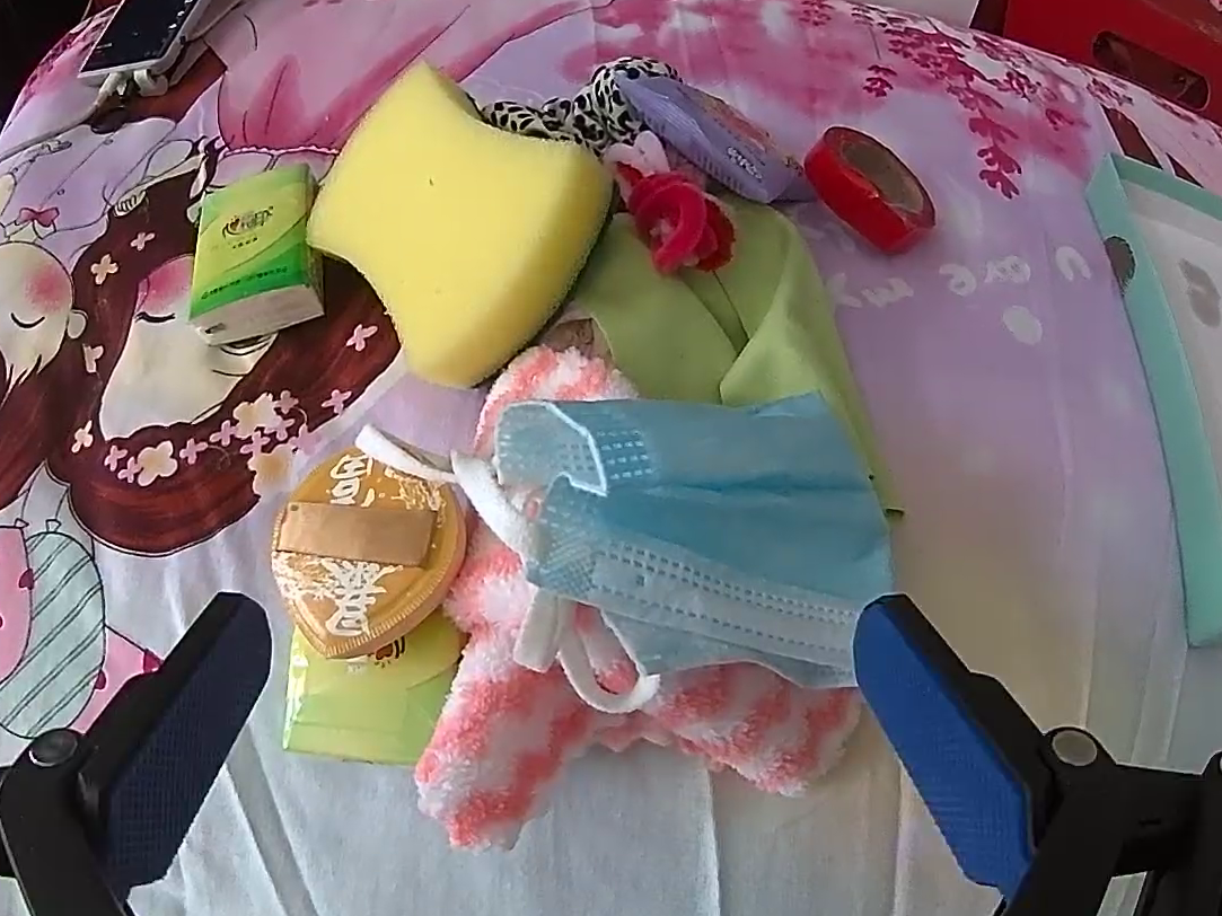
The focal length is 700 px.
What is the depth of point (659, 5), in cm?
33.7
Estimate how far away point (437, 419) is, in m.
0.213
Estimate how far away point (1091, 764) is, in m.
0.056
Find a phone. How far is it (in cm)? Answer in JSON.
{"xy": [150, 26], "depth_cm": 31.7}
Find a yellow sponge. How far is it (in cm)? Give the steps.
Position in the image: (469, 225)
Opposite edges: (396, 329), (502, 131)
Span in pixels = sqrt((502 - 396)^2 + (329 - 131)^2) = 225 px
Actual span: about 6.5 cm
Depth = focal length * actual span / span in pixels = 700 * 6.5 / 225 = 20.2 cm
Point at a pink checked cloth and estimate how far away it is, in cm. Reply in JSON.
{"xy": [507, 733], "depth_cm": 13.6}
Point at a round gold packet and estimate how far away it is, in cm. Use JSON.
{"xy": [369, 545], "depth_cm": 15.1}
